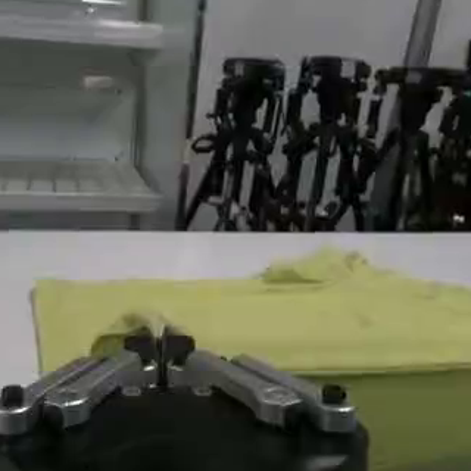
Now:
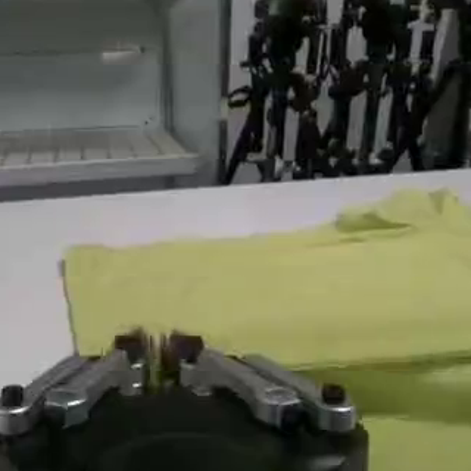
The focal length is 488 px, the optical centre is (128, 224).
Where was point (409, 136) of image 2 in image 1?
[353, 193]
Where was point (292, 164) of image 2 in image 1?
[246, 210]
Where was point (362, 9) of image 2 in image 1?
[317, 77]
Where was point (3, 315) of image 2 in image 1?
out of view
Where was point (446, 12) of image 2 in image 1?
[391, 86]
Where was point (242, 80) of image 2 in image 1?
[206, 128]
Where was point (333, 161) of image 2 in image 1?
[284, 210]
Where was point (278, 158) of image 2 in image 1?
[235, 203]
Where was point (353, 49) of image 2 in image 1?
[307, 112]
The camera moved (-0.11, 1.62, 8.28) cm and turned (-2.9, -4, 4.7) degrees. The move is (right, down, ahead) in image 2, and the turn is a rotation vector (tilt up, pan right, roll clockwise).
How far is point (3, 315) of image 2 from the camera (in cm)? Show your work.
Match in image 1: out of view, so can't triangulate
Estimated depth ~ 34.1 cm
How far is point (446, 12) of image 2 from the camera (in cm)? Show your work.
Match in image 1: (391, 86)
Lens distortion: too large to triangulate
Estimated depth ~ 133.0 cm
